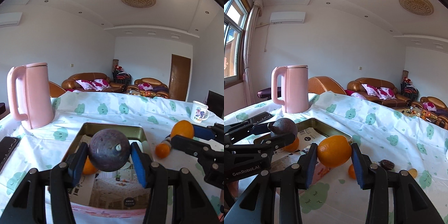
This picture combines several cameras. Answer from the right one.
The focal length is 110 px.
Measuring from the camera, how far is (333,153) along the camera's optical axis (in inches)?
3.93

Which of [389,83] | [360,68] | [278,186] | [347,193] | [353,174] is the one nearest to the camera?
[278,186]

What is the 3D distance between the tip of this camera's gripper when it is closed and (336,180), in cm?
10.2

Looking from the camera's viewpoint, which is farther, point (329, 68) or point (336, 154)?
point (329, 68)

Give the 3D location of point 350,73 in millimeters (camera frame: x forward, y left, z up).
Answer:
(2782, -418, 1070)

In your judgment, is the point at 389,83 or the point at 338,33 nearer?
the point at 338,33

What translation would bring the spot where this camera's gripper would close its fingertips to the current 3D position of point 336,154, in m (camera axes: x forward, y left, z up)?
(-0.027, -0.003, 0.002)

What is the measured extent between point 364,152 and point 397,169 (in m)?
0.103

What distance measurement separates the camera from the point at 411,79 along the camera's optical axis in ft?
11.525

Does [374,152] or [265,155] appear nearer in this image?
[265,155]

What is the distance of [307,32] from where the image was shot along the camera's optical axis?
190.6 centimetres

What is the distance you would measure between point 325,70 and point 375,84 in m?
1.480

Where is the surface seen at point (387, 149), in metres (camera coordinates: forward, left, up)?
(0.274, -0.155, -0.108)

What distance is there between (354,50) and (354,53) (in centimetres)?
11.3

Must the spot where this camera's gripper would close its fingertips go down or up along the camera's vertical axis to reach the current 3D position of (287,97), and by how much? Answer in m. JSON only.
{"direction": "up", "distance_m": 0.109}

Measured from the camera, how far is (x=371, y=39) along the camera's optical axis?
262.3 cm

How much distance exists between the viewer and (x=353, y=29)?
7.564 feet

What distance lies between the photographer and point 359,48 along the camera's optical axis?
2.597m

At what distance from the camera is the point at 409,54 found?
3.297 metres

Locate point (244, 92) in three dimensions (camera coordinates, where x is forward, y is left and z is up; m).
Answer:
(1.411, 1.721, 0.408)

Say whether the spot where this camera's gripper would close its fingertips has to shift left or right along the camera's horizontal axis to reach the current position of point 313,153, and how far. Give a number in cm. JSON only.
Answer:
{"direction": "left", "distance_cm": 2.1}

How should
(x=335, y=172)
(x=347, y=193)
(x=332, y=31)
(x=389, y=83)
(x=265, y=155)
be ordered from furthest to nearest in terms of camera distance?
(x=389, y=83) > (x=332, y=31) > (x=335, y=172) > (x=347, y=193) > (x=265, y=155)

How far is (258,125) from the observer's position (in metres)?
0.149

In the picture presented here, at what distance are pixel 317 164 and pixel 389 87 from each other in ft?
12.034

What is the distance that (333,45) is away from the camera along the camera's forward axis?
2302mm

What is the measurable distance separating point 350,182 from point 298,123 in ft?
0.671

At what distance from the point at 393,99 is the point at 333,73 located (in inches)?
71.73
